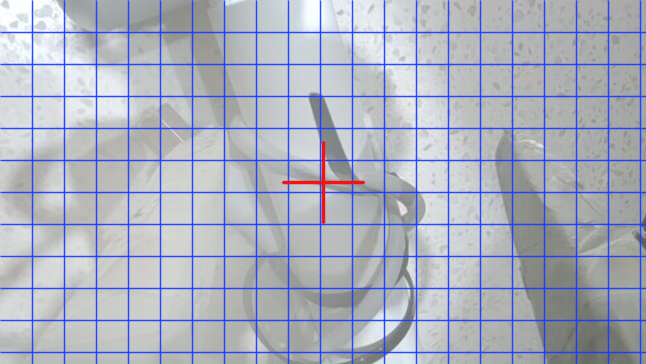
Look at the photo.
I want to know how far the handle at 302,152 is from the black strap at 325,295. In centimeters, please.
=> Approximately 4.9 cm
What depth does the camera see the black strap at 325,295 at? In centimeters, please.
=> Approximately 17.1 cm
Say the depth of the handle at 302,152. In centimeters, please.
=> Approximately 15.2 cm
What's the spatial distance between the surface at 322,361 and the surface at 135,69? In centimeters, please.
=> Approximately 11.4 cm
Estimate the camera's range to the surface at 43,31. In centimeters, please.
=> Approximately 16.2 cm
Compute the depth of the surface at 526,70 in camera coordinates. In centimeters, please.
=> Approximately 24.3 cm
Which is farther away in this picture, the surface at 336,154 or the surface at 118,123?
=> The surface at 118,123
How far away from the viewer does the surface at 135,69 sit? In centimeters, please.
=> Approximately 17.6 cm
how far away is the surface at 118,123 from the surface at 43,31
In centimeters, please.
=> Approximately 3.6 cm
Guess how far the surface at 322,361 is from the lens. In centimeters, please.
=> Approximately 17.4 cm
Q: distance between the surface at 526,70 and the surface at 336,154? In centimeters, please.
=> Approximately 13.6 cm
